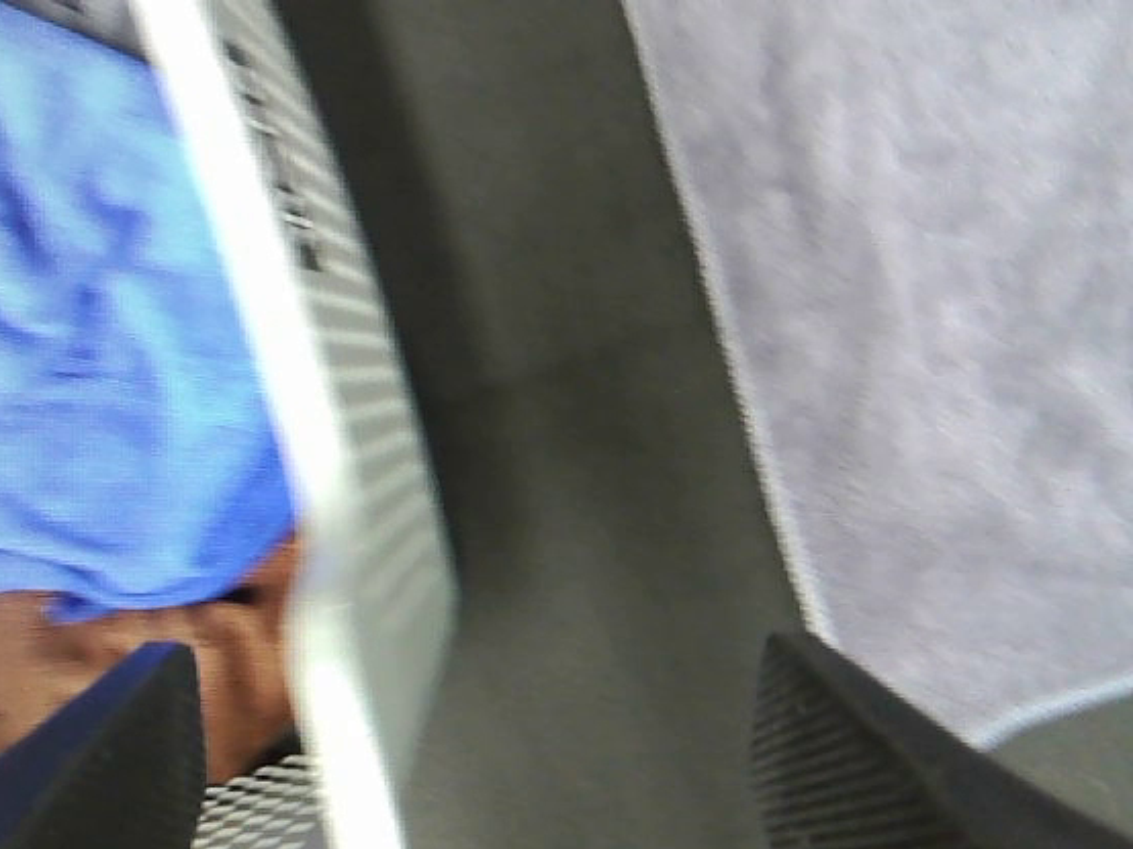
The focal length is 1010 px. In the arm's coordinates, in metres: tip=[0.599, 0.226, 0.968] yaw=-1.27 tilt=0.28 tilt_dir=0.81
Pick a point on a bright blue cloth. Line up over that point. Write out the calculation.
Bright blue cloth: pixel (43, 404)
Going straight down, the gripper lands at: (555, 460)
Offset right in the image ≈ -0.152 m
Offset up in the image ≈ 0.020 m
Image right, in the arm's axes = (cos(yaw), sin(yaw)) = (cos(-1.27), sin(-1.27)) = (0.296, -0.955)
Image up, in the arm's axes = (-sin(yaw), cos(yaw)) = (0.955, 0.296)
Move = offset right · image right + offset up · image up = -0.152 · (0.296, -0.955) + 0.020 · (0.955, 0.296) = (-0.026, 0.151) m
New position = tip + move = (0.599, 0.226) + (-0.026, 0.151) = (0.573, 0.377) m
Distance to move = √((-0.026)² + 0.151²) = 0.153 m
Lined up before moving (within 0.02 m)? 0.153 ≥ 0.02, so no
